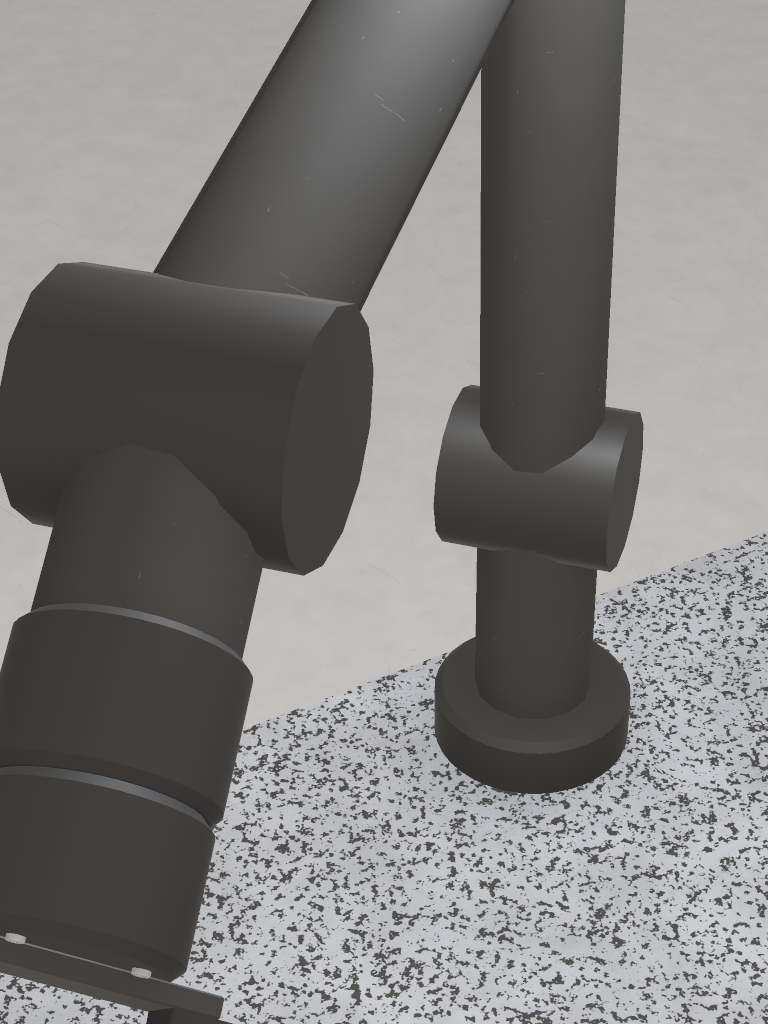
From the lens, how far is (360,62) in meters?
0.629

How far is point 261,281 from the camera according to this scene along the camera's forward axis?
0.579 meters

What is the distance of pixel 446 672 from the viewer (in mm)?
1070

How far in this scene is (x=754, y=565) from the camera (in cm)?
119.8

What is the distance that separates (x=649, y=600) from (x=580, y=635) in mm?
162

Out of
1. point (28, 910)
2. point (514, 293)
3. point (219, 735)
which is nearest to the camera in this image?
point (28, 910)

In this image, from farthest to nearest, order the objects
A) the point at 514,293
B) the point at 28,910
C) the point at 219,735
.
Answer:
the point at 514,293 > the point at 219,735 > the point at 28,910

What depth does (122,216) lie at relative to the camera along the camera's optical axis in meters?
3.323

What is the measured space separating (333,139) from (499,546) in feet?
1.302

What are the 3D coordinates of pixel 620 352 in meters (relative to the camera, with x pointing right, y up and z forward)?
(0.338, 0.228, 2.964)

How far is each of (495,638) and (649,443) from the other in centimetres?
178.7

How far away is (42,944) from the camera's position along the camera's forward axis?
51.3 cm

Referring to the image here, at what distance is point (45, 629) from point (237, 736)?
0.058 metres

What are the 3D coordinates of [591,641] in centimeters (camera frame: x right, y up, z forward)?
(10.4, -6.5, 104.0)

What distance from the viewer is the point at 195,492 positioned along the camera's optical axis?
54.8 cm

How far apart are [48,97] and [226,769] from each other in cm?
330.5

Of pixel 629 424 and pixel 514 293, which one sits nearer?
pixel 514 293

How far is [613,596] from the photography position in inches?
46.32

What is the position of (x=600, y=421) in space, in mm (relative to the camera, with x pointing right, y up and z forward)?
(100, 42, 954)

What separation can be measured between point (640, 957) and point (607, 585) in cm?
157.9

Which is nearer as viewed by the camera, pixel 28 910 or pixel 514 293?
pixel 28 910

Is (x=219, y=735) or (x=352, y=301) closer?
(x=219, y=735)

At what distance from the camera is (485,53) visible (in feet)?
2.233
